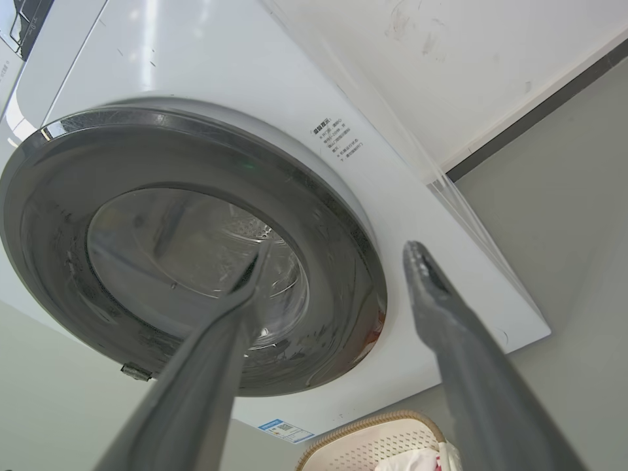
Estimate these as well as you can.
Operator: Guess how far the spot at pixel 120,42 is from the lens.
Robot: The spot at pixel 120,42 sits about 30.5 cm away.
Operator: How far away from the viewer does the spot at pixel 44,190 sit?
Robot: Depth: 36.2 cm.
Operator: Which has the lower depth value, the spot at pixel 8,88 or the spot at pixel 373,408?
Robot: The spot at pixel 8,88 is closest.
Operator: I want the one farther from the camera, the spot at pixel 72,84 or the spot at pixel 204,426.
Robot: The spot at pixel 72,84 sits farther back.
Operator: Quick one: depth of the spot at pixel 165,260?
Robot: The depth is 52.7 cm.
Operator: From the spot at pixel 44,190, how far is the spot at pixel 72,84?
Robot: I'd say 11.9 cm.
